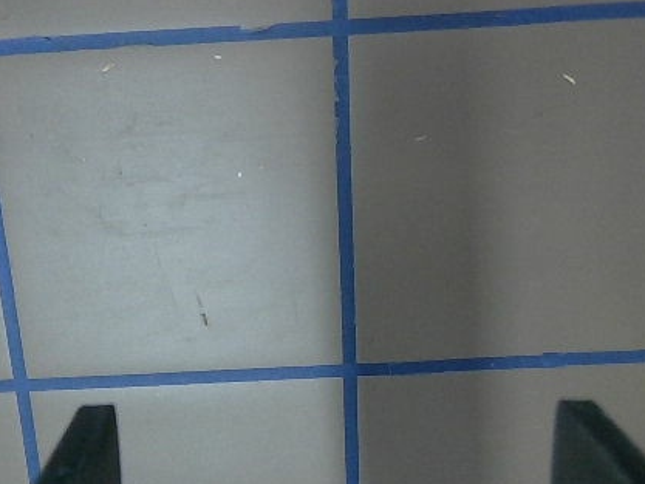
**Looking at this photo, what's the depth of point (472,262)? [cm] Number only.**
50.9

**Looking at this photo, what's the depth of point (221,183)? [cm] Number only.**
48.8

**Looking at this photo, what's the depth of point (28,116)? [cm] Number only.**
47.1

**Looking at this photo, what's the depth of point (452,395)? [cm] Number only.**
53.5

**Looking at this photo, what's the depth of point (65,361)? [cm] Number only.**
51.6

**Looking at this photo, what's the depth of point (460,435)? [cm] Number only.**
54.3

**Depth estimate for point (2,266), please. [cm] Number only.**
49.6

